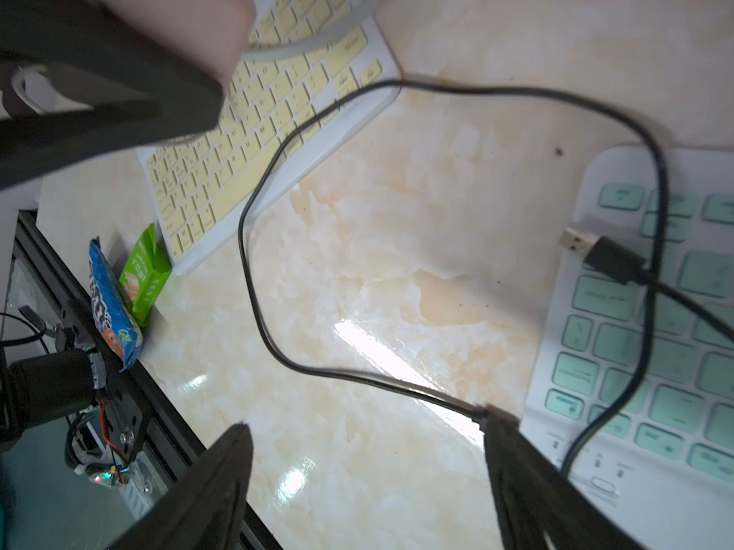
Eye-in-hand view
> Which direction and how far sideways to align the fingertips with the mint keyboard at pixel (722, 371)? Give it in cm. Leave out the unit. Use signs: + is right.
13.8
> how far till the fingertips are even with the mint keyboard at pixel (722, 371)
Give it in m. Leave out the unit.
0.028
